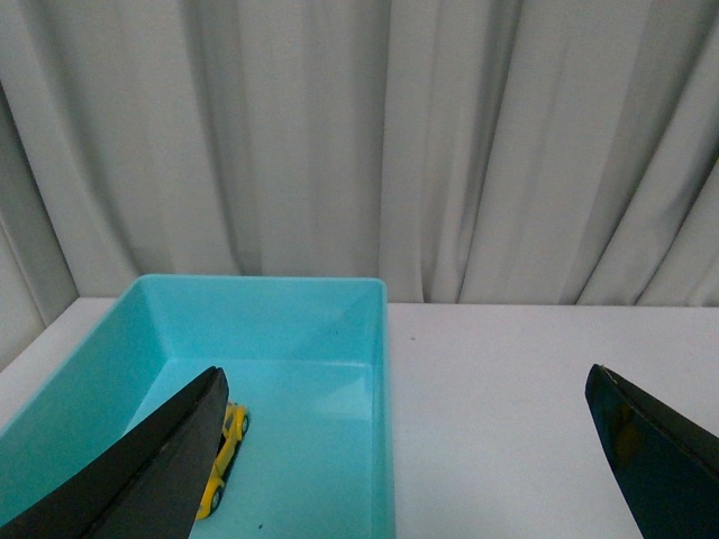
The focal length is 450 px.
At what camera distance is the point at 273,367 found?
1.494 feet

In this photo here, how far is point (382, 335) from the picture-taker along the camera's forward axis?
1.172 ft

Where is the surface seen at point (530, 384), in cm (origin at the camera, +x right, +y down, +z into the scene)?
(17.2, 10.9, 44.8)

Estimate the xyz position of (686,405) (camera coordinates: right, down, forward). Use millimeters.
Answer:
(316, 125, 428)

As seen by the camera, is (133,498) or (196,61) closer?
(133,498)

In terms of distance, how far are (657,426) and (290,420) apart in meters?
0.360

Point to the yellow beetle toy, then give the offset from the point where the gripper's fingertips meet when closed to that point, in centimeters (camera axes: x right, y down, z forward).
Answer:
(226,460), offset (-11.3, 12.4, 25.0)

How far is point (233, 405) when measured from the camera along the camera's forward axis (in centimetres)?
37.9

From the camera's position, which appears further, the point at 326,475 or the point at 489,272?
the point at 489,272

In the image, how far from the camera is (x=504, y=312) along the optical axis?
553 mm

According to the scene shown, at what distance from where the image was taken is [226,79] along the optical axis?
0.426 metres

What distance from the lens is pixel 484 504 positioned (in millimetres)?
341

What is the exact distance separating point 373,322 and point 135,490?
1.198ft

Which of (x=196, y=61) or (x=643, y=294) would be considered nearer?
(x=196, y=61)

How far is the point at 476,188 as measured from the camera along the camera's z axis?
48.1 cm

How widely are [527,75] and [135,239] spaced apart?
447mm

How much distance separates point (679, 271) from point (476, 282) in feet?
0.772

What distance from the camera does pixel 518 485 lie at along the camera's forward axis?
0.356 metres

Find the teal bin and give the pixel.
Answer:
(382, 393)
